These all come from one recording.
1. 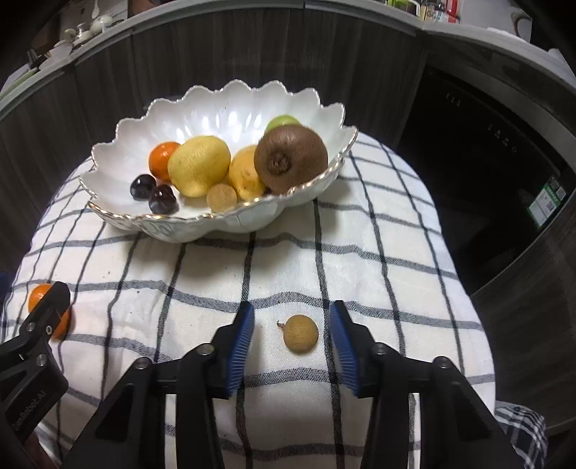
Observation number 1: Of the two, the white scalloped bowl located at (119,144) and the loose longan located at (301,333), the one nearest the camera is the loose longan.
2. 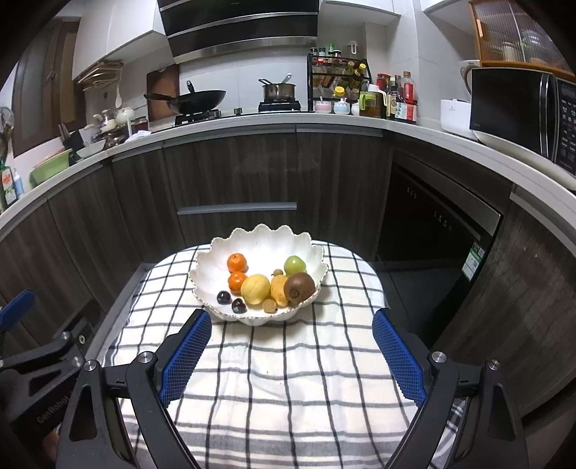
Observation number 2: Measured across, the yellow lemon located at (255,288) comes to 59 mm.
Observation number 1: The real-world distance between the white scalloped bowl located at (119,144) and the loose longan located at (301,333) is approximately 286 mm.
